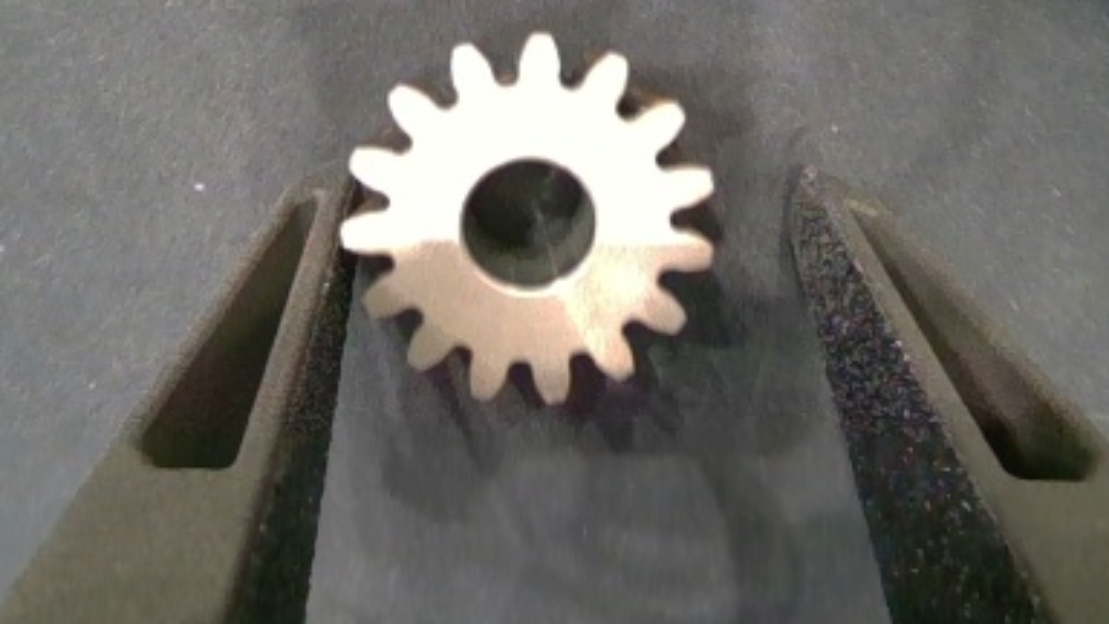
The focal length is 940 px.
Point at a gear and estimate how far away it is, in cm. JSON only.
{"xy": [521, 232], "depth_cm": 12.7}
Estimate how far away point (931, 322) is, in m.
0.101
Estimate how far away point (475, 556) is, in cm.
14.4
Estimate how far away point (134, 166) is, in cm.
13.0
